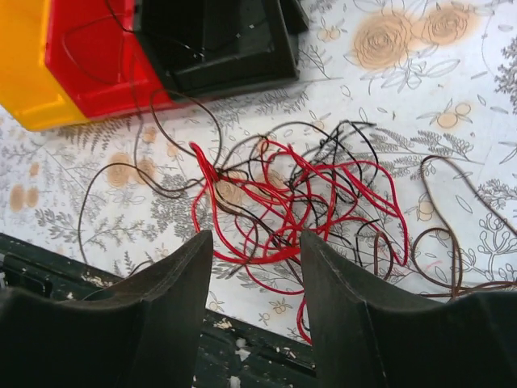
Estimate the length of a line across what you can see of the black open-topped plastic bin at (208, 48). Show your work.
True size ≈ 12.3 cm
Opposite edges: (144, 48), (297, 48)
Apparent size = 297 − 144 = 153 px
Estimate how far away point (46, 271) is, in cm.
40.7
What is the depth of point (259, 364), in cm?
26.1
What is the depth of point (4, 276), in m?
0.428
